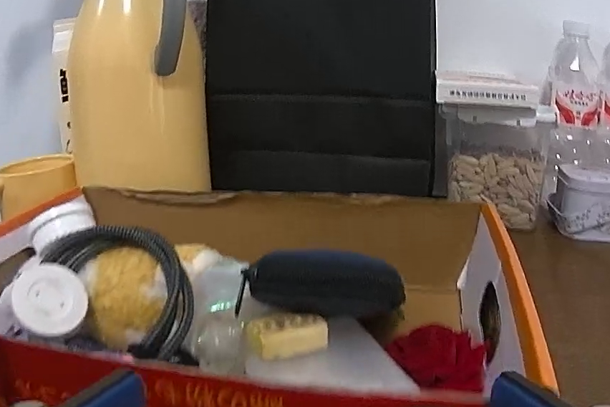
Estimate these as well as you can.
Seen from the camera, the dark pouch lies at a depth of 22.9 centimeters.
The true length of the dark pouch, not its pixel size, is 7.3 centimeters.
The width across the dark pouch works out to 2.9 centimeters.
